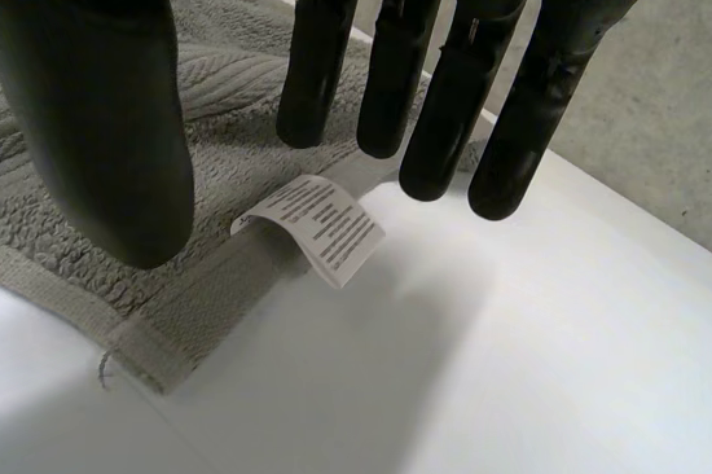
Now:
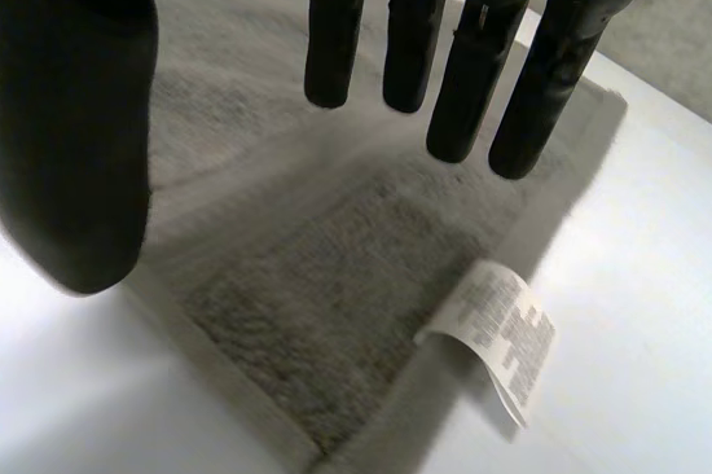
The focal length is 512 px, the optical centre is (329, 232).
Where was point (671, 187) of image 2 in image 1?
[615, 277]
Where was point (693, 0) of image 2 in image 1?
[600, 79]
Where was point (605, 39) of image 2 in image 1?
hidden
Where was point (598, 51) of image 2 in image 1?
hidden
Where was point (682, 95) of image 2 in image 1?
[598, 170]
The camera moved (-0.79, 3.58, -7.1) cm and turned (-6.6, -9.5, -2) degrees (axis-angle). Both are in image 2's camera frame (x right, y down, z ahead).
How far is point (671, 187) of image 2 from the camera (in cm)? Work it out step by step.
In image 1: (615, 277)
Lens distortion: small
Corrected for the turn = (615, 277) rotated by (6.6, 9.5, 2) degrees = (736, 232)
Disparity in x = 736 - 671 = 65 px
Pixels from centre = 736 - 329 = 407 px
Depth = (focal length × move right - pixels from centre × move ahead) / disparity = (512 × (-0.79) - 407 × (-7.1)) / 65 = (-404.48 - (-2889.7)) / 65 = 2485.22 / 65 = 38.2 cm
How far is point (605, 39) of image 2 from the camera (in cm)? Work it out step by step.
In image 1: hidden, so can't triangulate
Depth ≈ 57.5 cm
